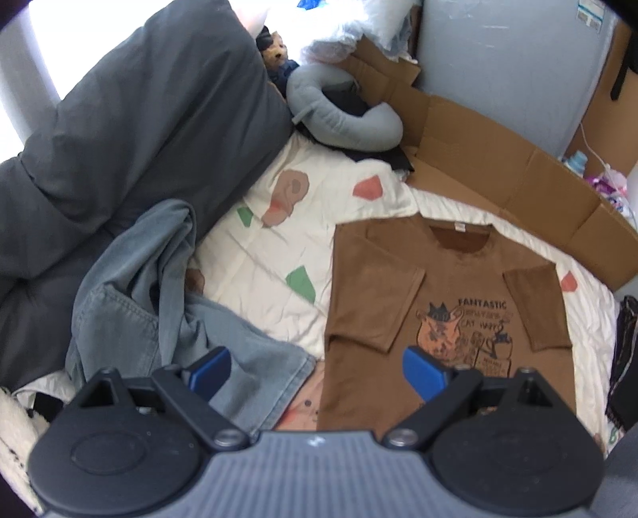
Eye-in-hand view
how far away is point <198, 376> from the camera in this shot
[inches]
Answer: approx. 4.0 in
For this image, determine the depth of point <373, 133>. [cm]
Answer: approx. 60.0 cm
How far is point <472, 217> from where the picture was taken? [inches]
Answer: approx. 24.7 in
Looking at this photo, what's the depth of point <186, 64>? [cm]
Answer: approx. 36.1 cm
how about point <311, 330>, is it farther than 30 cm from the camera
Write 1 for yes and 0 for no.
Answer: 1
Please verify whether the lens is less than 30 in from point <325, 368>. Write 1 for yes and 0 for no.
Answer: 1
